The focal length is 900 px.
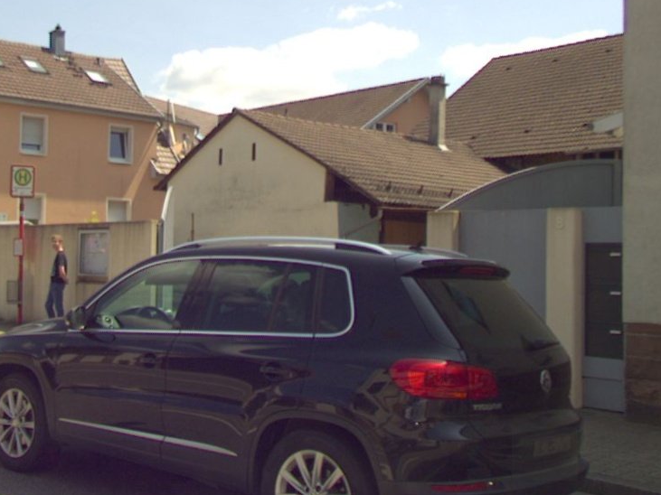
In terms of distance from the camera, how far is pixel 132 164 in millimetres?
33983

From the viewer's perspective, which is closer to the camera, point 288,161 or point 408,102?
point 288,161

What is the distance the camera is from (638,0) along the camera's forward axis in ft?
30.4

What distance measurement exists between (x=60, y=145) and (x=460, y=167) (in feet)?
45.9

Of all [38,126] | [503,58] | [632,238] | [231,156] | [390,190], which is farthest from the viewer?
[503,58]

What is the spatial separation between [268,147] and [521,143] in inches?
415

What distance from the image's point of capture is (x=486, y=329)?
429 centimetres

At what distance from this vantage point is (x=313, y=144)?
25030 millimetres

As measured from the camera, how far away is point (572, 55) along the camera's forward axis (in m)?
37.0

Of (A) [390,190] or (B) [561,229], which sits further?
(A) [390,190]

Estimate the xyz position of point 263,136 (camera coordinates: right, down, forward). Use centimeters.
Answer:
(-188, -296, 2482)

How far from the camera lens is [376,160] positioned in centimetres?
2576

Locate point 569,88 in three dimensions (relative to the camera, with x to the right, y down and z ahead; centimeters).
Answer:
(818, -546, 3390)

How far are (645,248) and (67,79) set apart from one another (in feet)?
94.4

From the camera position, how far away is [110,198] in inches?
1312

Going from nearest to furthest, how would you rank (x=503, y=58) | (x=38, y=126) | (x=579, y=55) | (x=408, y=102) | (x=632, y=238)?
(x=632, y=238) < (x=38, y=126) < (x=579, y=55) < (x=503, y=58) < (x=408, y=102)

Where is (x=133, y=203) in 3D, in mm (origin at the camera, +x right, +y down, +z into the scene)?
(-7600, -1626, 34015)

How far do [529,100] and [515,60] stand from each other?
5.24 meters

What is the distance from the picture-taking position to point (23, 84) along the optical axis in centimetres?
3169

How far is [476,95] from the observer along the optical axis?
3770cm

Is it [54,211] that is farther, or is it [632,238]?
[54,211]

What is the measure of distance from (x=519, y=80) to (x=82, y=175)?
1743 cm

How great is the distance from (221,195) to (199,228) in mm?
1324
